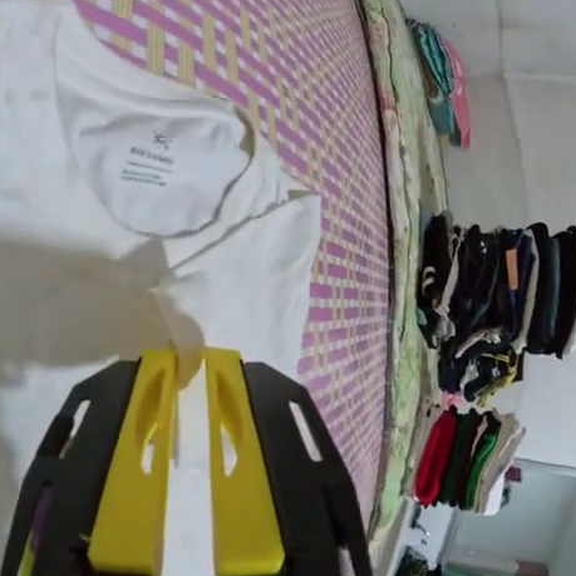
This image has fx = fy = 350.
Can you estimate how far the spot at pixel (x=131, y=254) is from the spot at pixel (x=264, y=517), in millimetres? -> 138 millimetres
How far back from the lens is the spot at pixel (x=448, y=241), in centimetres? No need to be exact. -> 75 centimetres
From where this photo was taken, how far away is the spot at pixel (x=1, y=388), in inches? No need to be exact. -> 4 inches
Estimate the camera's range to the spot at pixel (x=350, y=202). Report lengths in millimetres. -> 486 millimetres
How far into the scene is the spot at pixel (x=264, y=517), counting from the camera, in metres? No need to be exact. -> 0.06 metres
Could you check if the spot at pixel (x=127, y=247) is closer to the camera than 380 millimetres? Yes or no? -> Yes
